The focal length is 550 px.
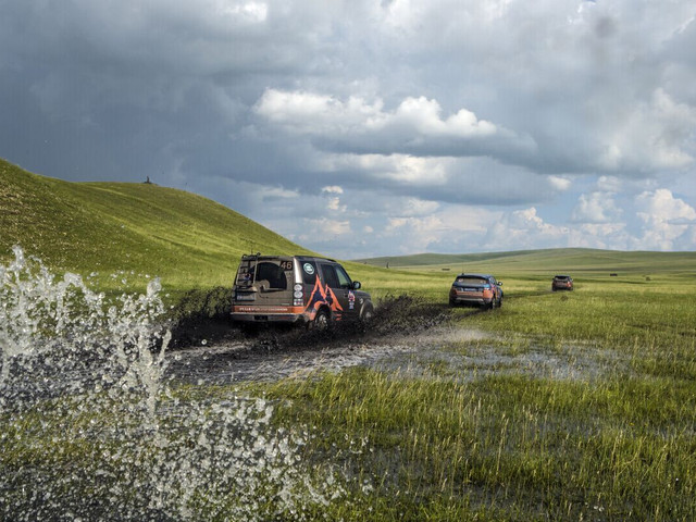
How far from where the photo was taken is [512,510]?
4750mm

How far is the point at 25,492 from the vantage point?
5.02 meters

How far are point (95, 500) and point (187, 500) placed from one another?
821mm

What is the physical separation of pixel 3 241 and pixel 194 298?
973 inches

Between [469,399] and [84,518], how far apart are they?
18.3ft

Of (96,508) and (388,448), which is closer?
(96,508)

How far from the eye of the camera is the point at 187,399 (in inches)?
319

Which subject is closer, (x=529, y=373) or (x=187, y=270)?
(x=529, y=373)

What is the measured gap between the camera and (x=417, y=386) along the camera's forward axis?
919cm

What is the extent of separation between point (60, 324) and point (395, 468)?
49.3ft

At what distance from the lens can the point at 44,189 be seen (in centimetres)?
5753

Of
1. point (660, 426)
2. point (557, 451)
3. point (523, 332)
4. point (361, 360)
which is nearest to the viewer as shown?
point (557, 451)

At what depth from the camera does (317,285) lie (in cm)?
1446

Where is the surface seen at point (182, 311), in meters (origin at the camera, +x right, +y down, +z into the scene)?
(-6.61, 2.01, 21.84)

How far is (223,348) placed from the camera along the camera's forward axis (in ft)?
43.3

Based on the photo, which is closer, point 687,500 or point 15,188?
point 687,500

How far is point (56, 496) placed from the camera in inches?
195

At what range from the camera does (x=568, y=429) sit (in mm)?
7207

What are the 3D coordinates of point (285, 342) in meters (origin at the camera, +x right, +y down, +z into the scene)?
(-1.59, 2.06, 13.97)

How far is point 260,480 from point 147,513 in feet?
3.49

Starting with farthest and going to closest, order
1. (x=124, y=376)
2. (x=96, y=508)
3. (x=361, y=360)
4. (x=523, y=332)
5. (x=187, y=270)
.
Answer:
1. (x=187, y=270)
2. (x=523, y=332)
3. (x=361, y=360)
4. (x=124, y=376)
5. (x=96, y=508)

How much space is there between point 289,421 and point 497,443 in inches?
101

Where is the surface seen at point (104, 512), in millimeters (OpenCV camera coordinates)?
(-2071, 2145, 4672)
